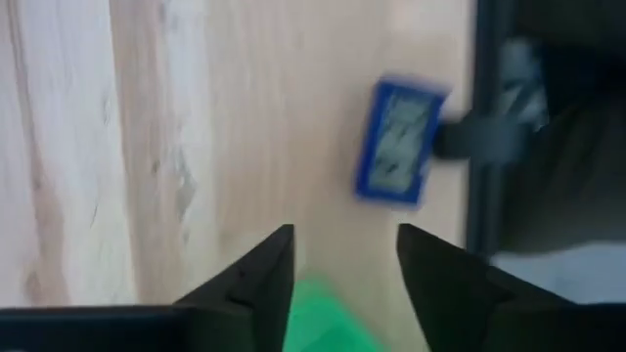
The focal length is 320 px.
- How much distance separates the camera from the spot at pixel (261, 321)? [inches] Number only.
= 2.6
- From where this photo was taken, how far away is the spot at pixel (135, 24)? [inches] Number only.
= 6.3
- Quick one: the spot at pixel (246, 285) or the spot at pixel (228, 27), which is farther out from the camera?
= spot at pixel (228, 27)
- What's the z-distance of the spot at pixel (340, 97) from the camera? [inches] Number only.
= 6.7
- Does the spot at pixel (180, 100) lie beyond 4 inches of the camera? Yes or no?
= Yes.
